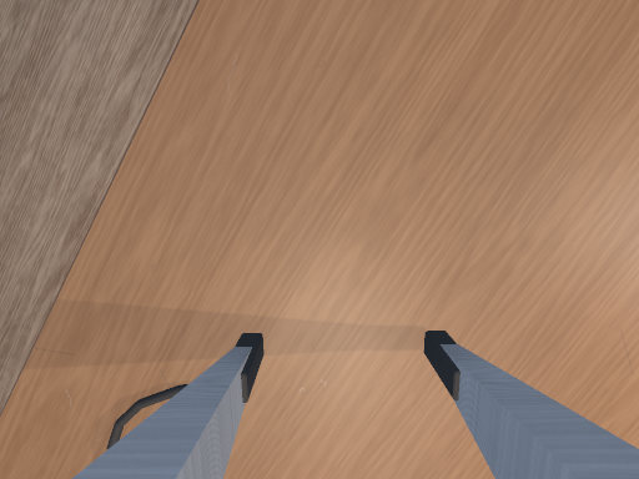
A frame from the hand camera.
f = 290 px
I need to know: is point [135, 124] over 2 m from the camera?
no
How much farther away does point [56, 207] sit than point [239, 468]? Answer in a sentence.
Relative to the camera, point [56, 207] is deeper than point [239, 468] by 0.759 m.
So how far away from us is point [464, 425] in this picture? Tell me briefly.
The camera's distance to point [464, 425] comes out to 0.151 m.
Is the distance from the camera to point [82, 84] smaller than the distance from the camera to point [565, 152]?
no
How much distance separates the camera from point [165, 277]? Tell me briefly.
The distance from the camera to point [165, 277] is 0.136 m.
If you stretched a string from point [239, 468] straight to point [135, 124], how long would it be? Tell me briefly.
Straight-line distance, point [239, 468] to point [135, 124]: 0.999 m.
